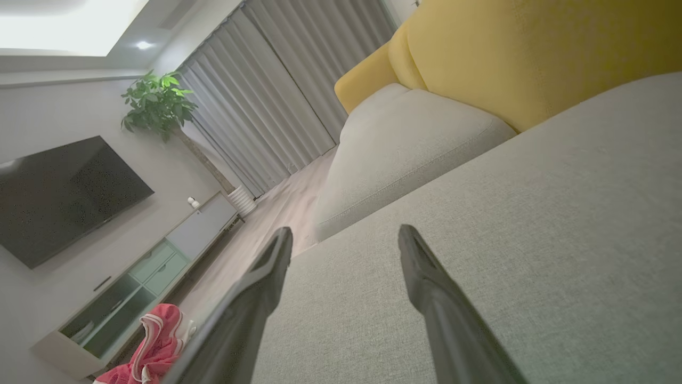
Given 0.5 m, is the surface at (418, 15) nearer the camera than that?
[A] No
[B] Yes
[A] No
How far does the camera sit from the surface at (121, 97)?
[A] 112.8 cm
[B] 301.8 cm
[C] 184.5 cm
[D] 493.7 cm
[B] 301.8 cm
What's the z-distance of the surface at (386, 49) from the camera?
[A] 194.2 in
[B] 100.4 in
[B] 100.4 in
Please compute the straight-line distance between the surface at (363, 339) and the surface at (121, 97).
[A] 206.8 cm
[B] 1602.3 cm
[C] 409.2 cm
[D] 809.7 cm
[C] 409.2 cm
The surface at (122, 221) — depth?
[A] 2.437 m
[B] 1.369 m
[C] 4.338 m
[A] 2.437 m
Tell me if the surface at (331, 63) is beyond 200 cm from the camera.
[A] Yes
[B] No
[A] Yes
